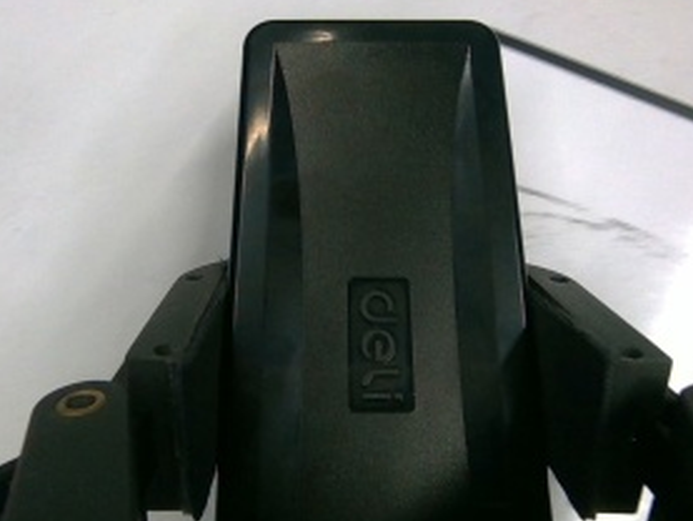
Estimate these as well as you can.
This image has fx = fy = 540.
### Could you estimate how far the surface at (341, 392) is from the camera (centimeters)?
It's about 7.6 cm away.

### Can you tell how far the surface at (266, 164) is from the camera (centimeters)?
It's 8.6 cm away.

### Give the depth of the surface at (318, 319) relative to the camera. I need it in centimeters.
Looks like 7.9 cm.

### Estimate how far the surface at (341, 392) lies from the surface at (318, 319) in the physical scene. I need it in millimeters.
It's about 11 mm.

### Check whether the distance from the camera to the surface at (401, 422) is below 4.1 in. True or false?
true

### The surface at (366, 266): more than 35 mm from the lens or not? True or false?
true

